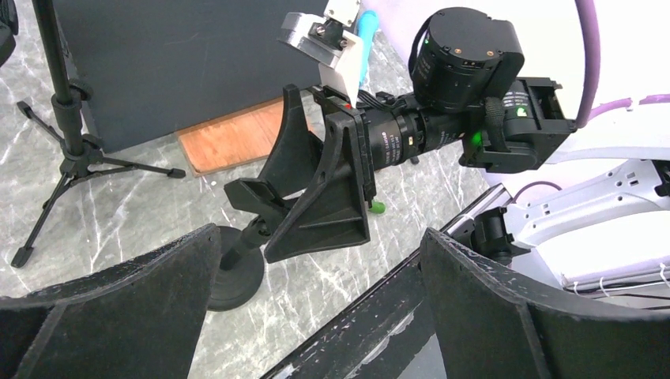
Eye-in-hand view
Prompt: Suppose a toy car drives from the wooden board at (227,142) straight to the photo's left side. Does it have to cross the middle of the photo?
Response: no

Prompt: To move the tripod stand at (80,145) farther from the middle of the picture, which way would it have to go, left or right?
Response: left

